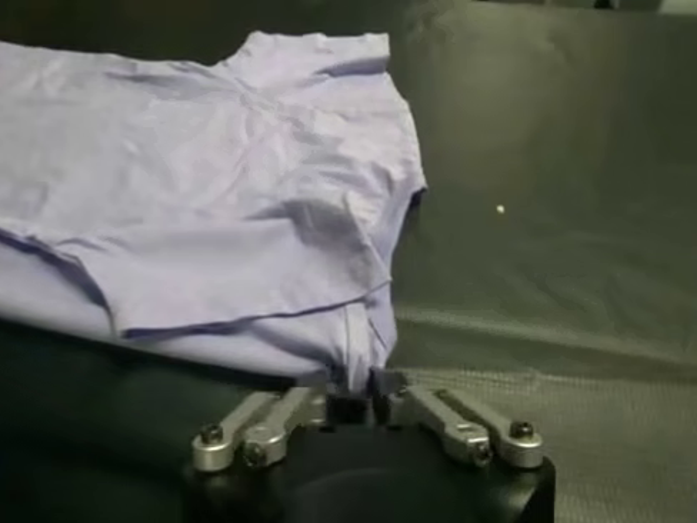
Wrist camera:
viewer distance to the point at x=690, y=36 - 0.520 metres
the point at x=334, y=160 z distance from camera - 0.338 metres
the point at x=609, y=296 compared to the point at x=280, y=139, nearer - the point at x=609, y=296
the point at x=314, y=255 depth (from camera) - 0.276 metres
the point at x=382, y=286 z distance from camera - 0.267 metres
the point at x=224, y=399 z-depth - 0.254 metres
